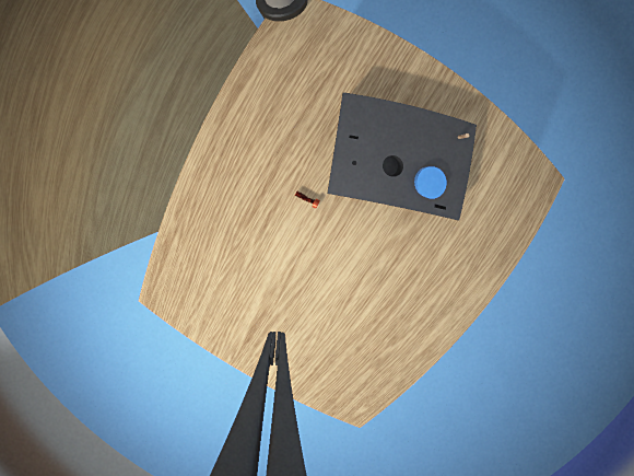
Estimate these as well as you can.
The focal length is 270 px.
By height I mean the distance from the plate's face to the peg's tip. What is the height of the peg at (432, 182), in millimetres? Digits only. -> 14
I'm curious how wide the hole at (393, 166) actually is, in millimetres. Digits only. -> 29
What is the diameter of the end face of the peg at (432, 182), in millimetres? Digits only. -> 43
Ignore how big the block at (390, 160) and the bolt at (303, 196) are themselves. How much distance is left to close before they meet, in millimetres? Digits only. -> 22
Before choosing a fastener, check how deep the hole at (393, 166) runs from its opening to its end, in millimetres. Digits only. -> 39
